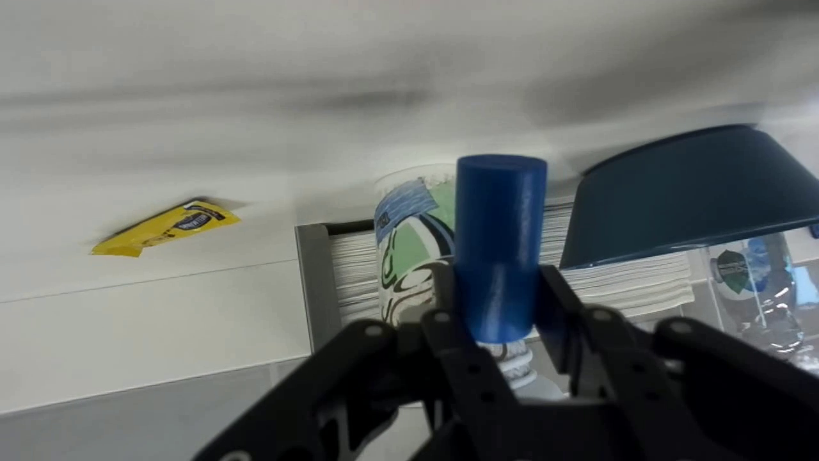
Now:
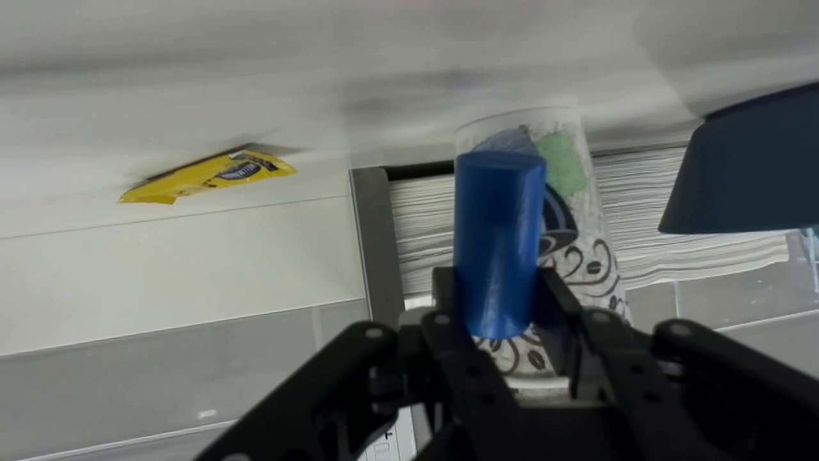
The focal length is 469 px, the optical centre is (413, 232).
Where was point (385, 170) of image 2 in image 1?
[325, 226]
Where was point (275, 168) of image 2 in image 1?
[223, 217]
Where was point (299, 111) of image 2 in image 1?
[235, 165]
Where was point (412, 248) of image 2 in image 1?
[351, 293]
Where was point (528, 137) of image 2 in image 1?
[424, 186]
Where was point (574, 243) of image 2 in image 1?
hidden
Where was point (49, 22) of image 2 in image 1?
[55, 97]
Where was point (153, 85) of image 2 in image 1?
[121, 142]
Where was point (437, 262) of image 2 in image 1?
[372, 305]
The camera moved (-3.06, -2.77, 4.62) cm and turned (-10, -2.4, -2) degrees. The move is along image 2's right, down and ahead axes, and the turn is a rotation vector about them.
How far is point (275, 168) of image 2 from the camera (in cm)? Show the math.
Same point in image 1: (223, 217)
Lens distortion: small
With the camera's turn undone = (223, 217) rotated by (10, 2.4, 2) degrees = (244, 128)
Disparity in y = 128 - 168 = -40 px
Pixels from centre = 128 - 232 = -104 px
Depth = (focal length × move down - pixels from centre × move ahead) / disparity = (469 × (-2.77) - (-104) × 4.62) / (-40) = (-1299.13 - (-480.48)) / (-40) = -818.65 / (-40) = 20.5 cm
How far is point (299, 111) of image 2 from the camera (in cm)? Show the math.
Same point in image 1: (235, 165)
Lens distortion: small
With the camera's turn undone = (235, 165) rotated by (10, 2.4, 2) degrees = (254, 74)
Disparity in x = 254 - 299 = -45 px
Pixels from centre = 254 - 413 = -159 px
Depth = (focal length × move right - pixels from centre × move ahead) / disparity = (469 × (-3.06) - (-159) × 4.62) / (-45) = (-1435.14 - (-734.58)) / (-45) = -700.56 / (-45) = 15.6 cm
